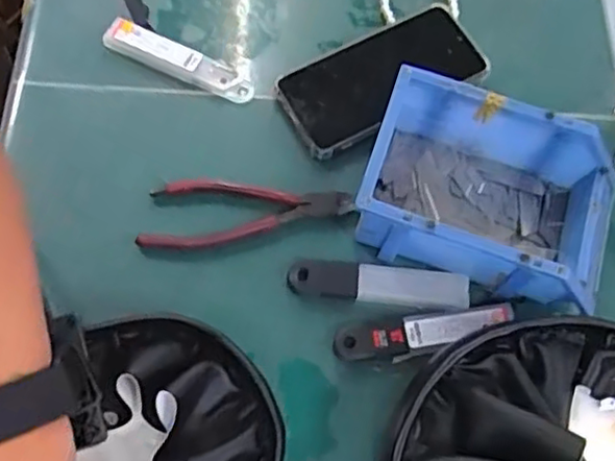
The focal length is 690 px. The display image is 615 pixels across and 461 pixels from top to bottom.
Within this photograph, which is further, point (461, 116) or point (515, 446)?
point (461, 116)

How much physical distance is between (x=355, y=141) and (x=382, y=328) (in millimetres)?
146

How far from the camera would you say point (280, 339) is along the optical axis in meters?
0.48

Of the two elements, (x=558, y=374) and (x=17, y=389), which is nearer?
(x=17, y=389)

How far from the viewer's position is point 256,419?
0.41 m

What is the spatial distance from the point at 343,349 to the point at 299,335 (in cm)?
3.3

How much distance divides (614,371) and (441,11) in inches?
12.60

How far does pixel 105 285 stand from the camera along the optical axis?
1.651ft

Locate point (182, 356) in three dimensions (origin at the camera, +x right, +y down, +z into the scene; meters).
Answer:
(-0.074, 0.075, 0.413)

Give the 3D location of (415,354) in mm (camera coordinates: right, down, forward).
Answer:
(74, 85, 479)

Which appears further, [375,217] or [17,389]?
[375,217]

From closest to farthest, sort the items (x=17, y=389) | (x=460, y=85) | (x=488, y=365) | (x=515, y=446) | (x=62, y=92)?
(x=17, y=389) < (x=515, y=446) < (x=488, y=365) < (x=460, y=85) < (x=62, y=92)

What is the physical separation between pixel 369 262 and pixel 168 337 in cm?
16.0

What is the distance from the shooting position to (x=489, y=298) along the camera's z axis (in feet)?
1.65

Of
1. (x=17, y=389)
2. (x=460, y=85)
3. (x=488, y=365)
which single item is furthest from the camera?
(x=460, y=85)

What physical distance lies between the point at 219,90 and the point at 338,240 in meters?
0.15

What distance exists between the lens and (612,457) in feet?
1.37

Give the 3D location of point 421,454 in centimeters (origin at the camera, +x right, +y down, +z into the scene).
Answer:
(6.7, 13.1, 40.8)

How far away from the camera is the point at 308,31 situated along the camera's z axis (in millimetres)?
579

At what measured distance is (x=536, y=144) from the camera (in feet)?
1.67

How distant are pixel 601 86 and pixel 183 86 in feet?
1.16

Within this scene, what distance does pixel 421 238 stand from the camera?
0.46m

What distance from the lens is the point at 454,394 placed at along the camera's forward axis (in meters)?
0.42
